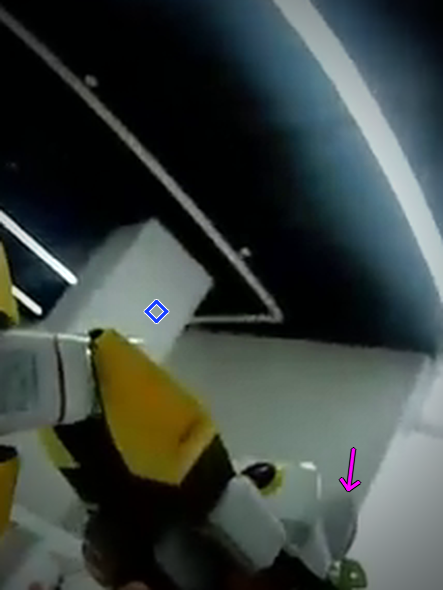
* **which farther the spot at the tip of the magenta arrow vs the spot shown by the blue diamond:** The spot shown by the blue diamond
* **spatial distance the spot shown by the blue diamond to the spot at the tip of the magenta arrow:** 6 ft
